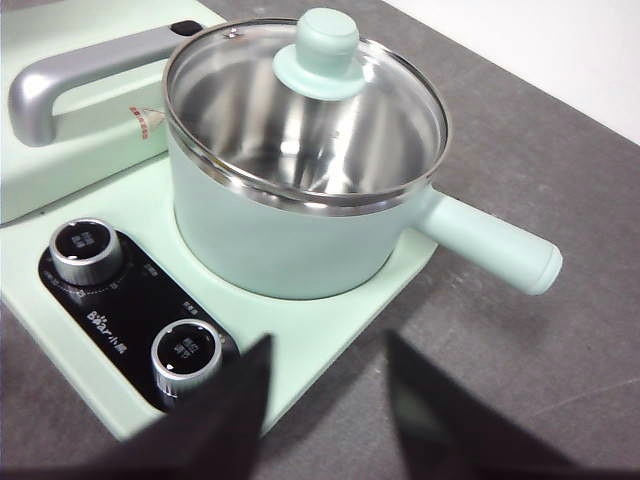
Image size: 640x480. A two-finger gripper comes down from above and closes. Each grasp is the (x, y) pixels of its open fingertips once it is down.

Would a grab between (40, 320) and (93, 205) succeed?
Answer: Yes

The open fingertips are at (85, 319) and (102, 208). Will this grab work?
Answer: Yes

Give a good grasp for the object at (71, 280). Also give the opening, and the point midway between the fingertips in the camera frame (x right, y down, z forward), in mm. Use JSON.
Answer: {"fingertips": [[66, 218], [117, 302]], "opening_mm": 67, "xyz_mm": [-133, 11, 255]}

